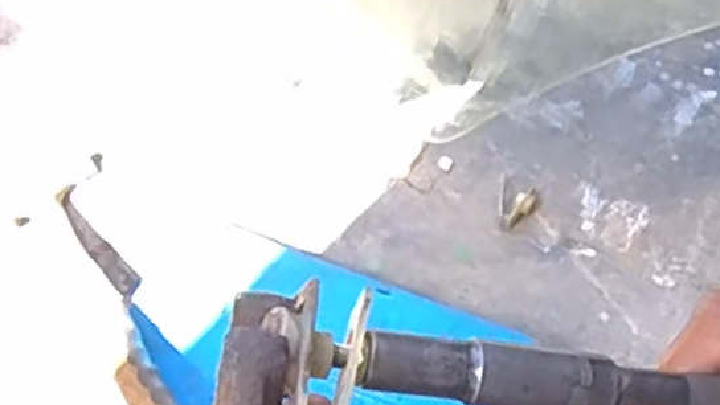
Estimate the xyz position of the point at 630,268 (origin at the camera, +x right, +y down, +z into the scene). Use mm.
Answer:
(214, 52, 696)

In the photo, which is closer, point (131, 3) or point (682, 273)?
point (682, 273)

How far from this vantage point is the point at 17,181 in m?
0.784

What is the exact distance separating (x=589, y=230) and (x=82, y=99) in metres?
0.459

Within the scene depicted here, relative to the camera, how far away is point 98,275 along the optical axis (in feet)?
2.450

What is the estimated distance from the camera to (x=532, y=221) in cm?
72.1

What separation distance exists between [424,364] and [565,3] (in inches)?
12.82

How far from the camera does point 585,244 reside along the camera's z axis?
27.99 inches

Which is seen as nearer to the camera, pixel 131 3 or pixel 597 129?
pixel 597 129

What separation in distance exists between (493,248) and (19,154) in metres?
0.416

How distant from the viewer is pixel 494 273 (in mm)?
706

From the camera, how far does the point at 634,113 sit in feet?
2.500

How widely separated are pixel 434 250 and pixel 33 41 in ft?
1.418

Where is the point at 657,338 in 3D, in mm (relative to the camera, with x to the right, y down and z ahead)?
(227, 104, 670)

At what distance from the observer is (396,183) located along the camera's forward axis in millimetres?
749

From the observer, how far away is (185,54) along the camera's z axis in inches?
32.71

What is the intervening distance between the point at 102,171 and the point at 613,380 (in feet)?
2.074

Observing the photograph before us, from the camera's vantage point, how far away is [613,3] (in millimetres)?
479

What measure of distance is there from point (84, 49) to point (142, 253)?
0.223 metres

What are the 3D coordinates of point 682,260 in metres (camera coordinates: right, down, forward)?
(0.255, 0.045, 0.694)
